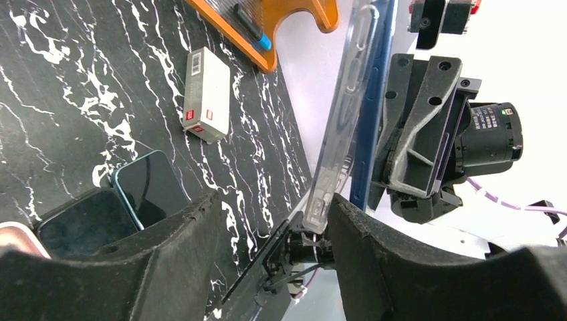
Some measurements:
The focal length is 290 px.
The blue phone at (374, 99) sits 7 cm from the gripper's fingertips.
